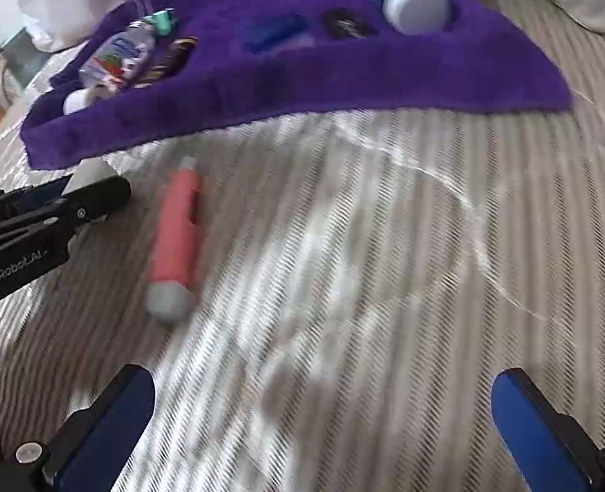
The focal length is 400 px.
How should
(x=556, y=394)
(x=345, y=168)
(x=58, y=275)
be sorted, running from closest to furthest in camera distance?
(x=556, y=394) < (x=345, y=168) < (x=58, y=275)

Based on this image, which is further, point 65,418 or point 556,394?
point 65,418

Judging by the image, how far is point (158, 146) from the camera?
230 millimetres

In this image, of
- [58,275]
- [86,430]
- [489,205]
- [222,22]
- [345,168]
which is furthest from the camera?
[222,22]

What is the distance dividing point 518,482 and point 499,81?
0.554 ft

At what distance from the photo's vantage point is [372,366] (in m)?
0.131

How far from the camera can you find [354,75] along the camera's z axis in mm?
179

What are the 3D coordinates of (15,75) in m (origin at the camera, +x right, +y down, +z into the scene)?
(-0.465, -0.274, 0.470)

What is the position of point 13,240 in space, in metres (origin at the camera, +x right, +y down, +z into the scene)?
(-0.117, -0.003, 0.130)

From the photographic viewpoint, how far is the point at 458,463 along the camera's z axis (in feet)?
0.347

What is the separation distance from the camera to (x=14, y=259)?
0.129 m

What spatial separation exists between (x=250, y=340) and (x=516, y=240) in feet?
0.361

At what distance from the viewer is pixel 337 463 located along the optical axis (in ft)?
0.383

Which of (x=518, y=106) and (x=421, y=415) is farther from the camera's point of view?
(x=518, y=106)

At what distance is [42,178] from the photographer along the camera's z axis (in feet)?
0.873

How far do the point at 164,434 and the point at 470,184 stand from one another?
162 millimetres

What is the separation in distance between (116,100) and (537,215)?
0.762ft

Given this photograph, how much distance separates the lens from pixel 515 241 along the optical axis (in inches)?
5.42

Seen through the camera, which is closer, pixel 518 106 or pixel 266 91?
pixel 518 106

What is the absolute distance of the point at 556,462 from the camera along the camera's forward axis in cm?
6.3

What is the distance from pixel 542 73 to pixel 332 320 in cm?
16.1

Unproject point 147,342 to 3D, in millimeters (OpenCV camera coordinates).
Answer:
(-68, 42, 161)

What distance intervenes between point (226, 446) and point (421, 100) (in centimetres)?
17.5
